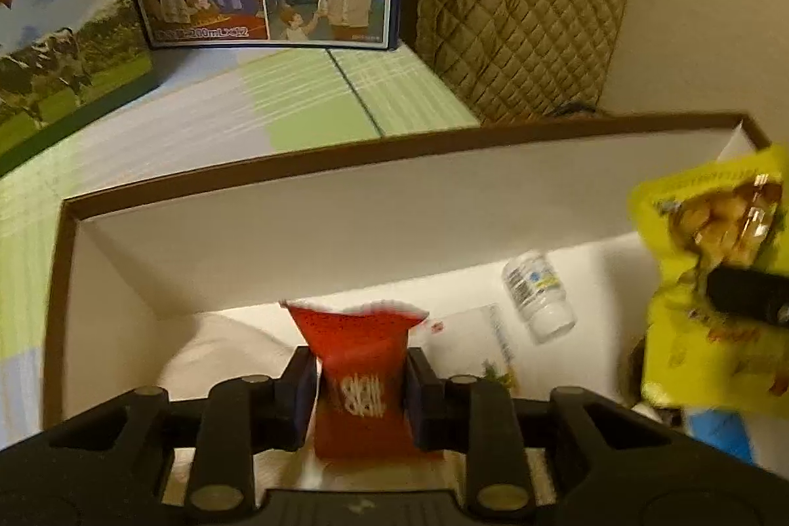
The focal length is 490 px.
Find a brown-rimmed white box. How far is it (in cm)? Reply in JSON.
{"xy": [269, 242], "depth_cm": 21.9}
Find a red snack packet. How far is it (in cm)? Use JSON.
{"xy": [358, 353], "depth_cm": 14.2}
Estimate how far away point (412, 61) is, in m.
0.39
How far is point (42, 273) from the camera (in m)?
0.28
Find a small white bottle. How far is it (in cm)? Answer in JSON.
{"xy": [535, 291], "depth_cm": 25.1}
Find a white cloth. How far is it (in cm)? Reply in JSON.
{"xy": [217, 353], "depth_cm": 21.9}
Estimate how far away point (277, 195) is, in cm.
19.3
